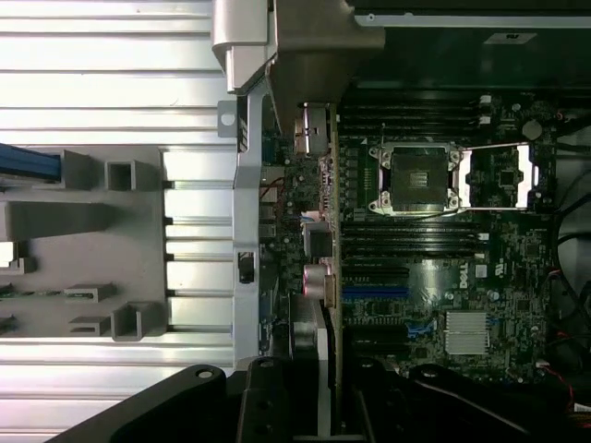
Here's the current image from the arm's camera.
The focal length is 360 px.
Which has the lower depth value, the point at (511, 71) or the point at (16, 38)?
the point at (511, 71)
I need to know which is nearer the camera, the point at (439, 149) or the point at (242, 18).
The point at (242, 18) is closest.
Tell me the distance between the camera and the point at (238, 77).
Depth: 0.225 m.
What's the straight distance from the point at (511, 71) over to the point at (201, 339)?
Looks like 0.406 m.
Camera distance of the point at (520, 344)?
Roughly 0.381 m.
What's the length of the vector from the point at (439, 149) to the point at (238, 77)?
Best guess: 0.232 m.
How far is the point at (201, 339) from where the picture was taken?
Maybe 0.402 m.
